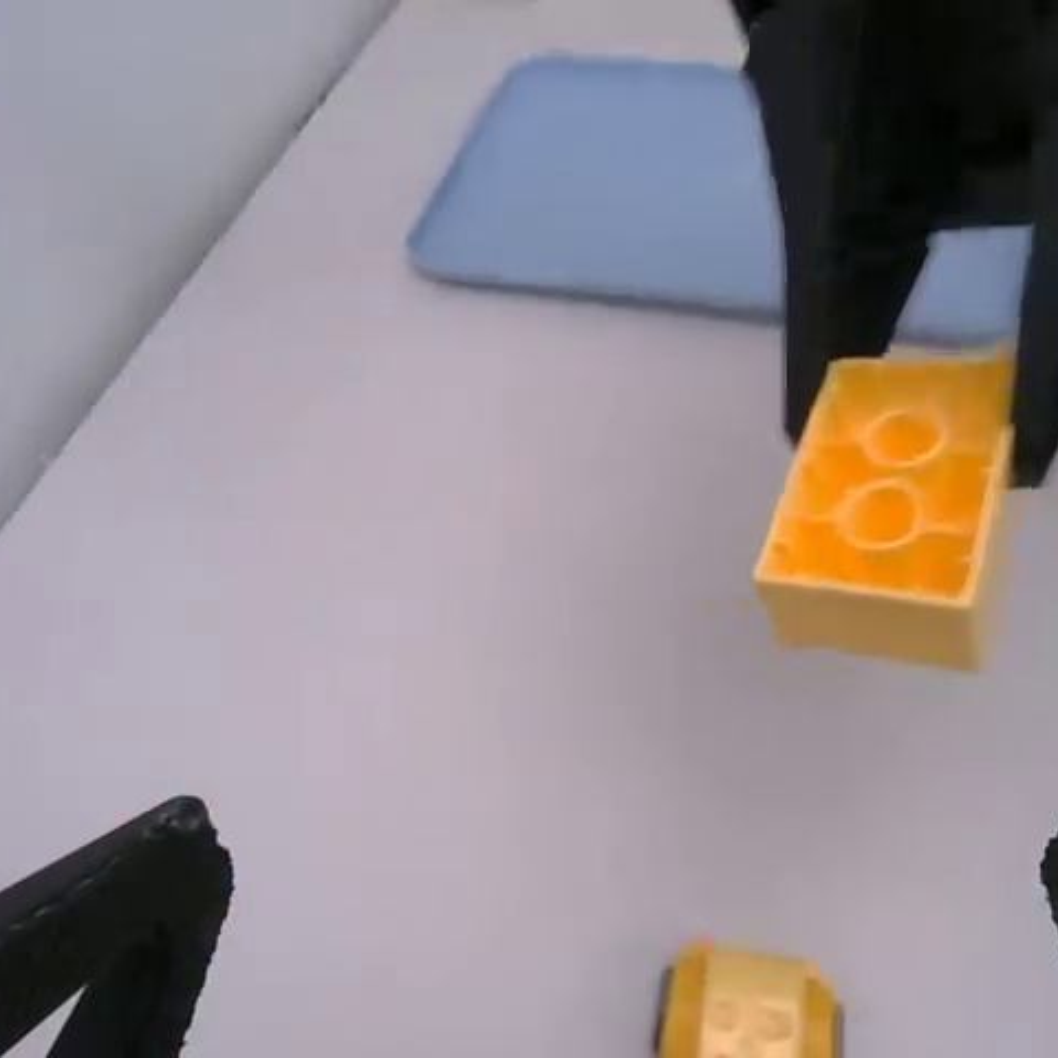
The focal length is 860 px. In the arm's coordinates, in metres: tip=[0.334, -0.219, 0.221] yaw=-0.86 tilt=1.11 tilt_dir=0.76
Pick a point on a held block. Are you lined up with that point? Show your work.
Held block: at (884, 514)
Going straight down, the gripper lands: below the image
Offset right in the image ≈ 0.038 m
Offset up in the image ≈ 0.053 m
Image right, in the arm's axes = (cos(yaw), sin(yaw)) = (cos(-0.86), sin(-0.86)) = (0.652, -0.758)
Image up, in the arm's axes = (-sin(yaw), cos(yaw)) = (0.758, 0.652)
Move = offset right × image right + offset up × image up = 0.038 × (0.652, -0.758) + 0.053 × (0.758, 0.652) = (0.065, 0.006) m
Target = tip + move = (0.334, -0.219) + (0.065, 0.006) = (0.399, -0.213) m
Distance to move = √(0.065² + 0.006²) = 0.065 m
Lined up (within 0.02 m)? 0.065 ≥ 0.02, so no
